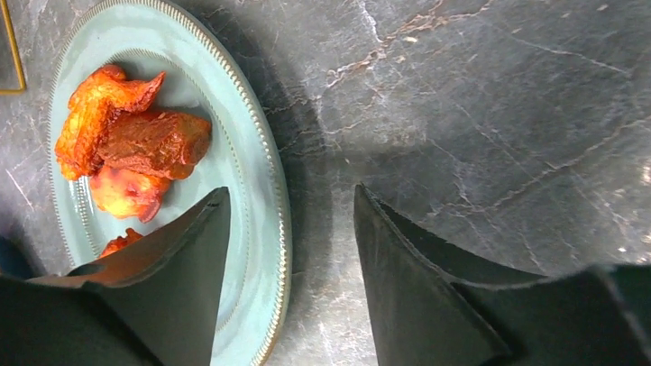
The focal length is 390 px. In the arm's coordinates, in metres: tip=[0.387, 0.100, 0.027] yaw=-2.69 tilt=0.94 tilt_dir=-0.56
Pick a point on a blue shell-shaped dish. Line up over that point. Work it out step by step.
Blue shell-shaped dish: at (136, 32)
Spot straight below the gripper: (319, 186)
Gap right in the picture ≈ -0.097 m
Gap up in the picture ≈ 0.072 m
Picture right, in the arm's axes = (cos(yaw), sin(yaw)) = (cos(-2.69), sin(-2.69)) = (-0.900, -0.436)
Picture up, in the arm's axes = (-sin(yaw), cos(yaw)) = (0.436, -0.900)
Move = gap right × picture right + gap up × picture up = -0.097 × (-0.900, -0.436) + 0.072 × (0.436, -0.900) = (0.119, -0.023) m
Target = tip + move = (0.387, 0.100) + (0.119, -0.023) = (0.506, 0.077) m
Length of the move = √(0.119² + (-0.023)²) = 0.121 m
Lined up before the move (within 0.02 m)? 0.121 ≥ 0.02, so no
